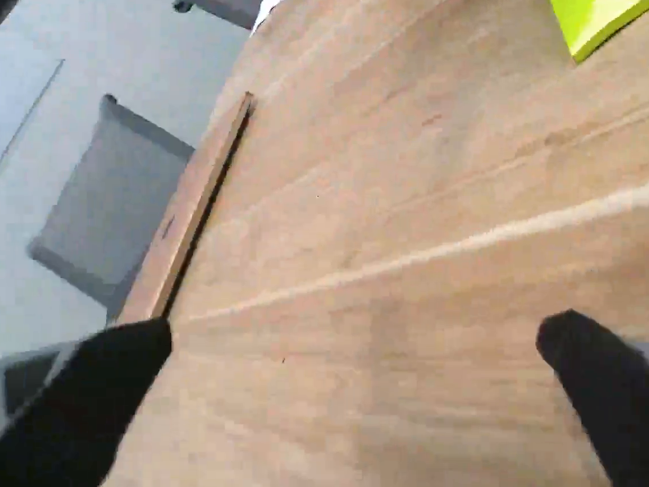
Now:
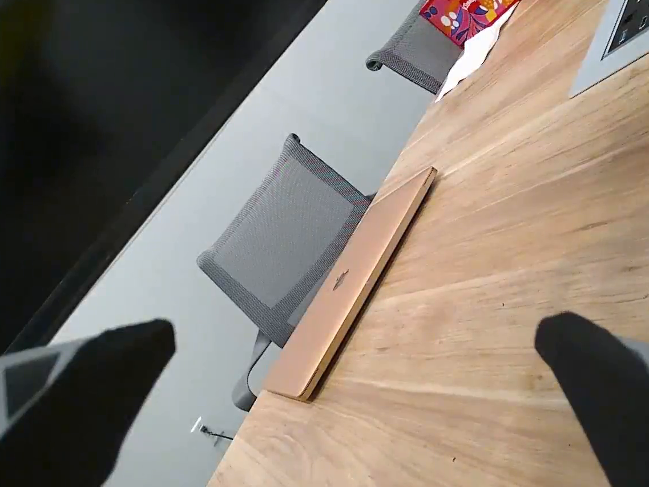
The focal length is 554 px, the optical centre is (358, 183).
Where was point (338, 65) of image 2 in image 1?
[148, 16]
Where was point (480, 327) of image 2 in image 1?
[299, 225]
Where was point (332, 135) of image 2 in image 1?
[158, 98]
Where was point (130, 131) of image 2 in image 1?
out of view
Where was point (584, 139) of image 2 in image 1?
[382, 21]
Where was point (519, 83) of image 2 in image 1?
out of view
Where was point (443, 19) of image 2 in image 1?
out of view
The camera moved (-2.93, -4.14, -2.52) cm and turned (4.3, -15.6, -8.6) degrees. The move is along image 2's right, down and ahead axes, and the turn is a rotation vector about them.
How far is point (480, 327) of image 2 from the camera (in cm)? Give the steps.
In image 1: (299, 225)
Lens distortion: small
With the camera's turn undone = (299, 225) rotated by (-4.3, 15.6, 8.6) degrees = (442, 270)
Parallax in y = 270 − 327 = -57 px
Pixels from centre = 270 − 183 = 87 px
Depth = (focal length × move down − pixels from centre × move ahead) / parallax = (554 × (-4.14) − 87 × (-2.52)) / (-57) = (-2293.56 − (-219.24)) / (-57) = -2074.32 / (-57) = 36.4 cm
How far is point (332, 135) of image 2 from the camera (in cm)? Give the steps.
In image 1: (158, 98)
Lens distortion: small
With the camera's turn undone = (158, 98) rotated by (-4.3, 15.6, 8.6) degrees = (328, 128)
Parallax in y = 128 − 135 = -7 px, too small to triangulate
Estimated depth ≈ 263.1 cm
